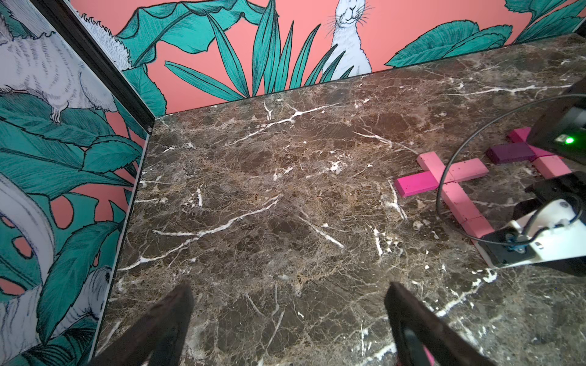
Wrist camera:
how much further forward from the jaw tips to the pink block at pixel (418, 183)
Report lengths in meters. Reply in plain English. In the gripper's forward direction, the gap from the tips to the pink block at pixel (418, 183) measures 0.240 m.
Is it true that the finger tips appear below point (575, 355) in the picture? No.
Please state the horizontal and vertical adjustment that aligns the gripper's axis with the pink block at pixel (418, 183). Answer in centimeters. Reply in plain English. In the tool frame, pointing the fingers straight at the pink block at pixel (418, 183) calls for a shift of 21.9 cm to the right and 7.6 cm down.
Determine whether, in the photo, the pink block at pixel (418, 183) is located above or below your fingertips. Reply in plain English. In the photo, the pink block at pixel (418, 183) is above the fingertips.
